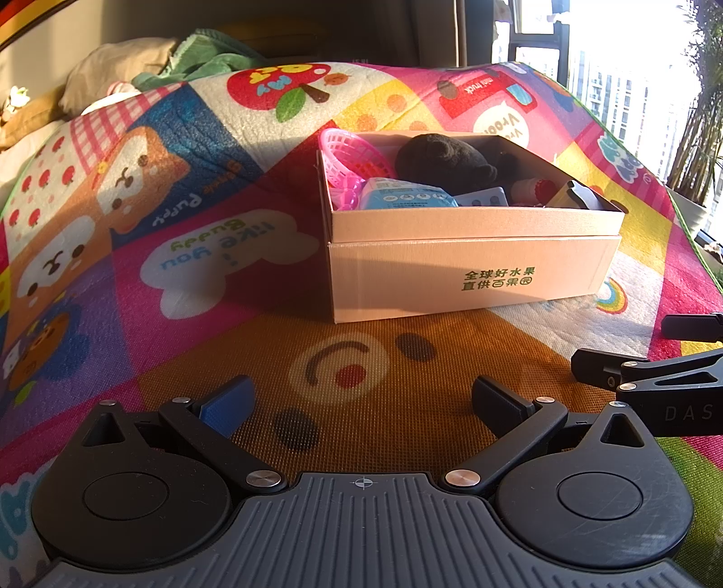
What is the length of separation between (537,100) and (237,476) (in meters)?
0.539

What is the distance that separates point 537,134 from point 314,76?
0.976ft

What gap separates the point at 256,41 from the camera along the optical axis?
2.280ft

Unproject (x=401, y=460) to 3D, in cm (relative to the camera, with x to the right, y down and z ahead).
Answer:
(1.6, 6.8, 13.0)

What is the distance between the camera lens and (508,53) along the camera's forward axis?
2.327 m

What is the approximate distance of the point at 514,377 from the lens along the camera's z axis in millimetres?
162

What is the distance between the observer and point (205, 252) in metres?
0.262

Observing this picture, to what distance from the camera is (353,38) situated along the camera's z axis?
0.746m

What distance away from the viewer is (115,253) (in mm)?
273

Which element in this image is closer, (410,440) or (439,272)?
(410,440)

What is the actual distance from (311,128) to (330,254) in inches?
9.79

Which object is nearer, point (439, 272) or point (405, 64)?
point (439, 272)

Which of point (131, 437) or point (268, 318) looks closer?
point (131, 437)

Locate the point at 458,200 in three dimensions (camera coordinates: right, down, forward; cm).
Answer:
(7.5, -7.7, 25.1)

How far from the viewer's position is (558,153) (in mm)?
376

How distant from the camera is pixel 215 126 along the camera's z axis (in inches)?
13.36

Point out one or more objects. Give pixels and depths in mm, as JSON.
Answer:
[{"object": "blue packet", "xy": [404, 199], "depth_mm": 201}, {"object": "cardboard box", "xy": [470, 276], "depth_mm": 184}, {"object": "pink basket", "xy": [350, 156], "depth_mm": 299}, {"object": "play mat", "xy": [180, 253], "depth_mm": 263}, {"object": "black plush toy", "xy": [446, 158], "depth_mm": 265}]

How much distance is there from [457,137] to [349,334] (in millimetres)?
252
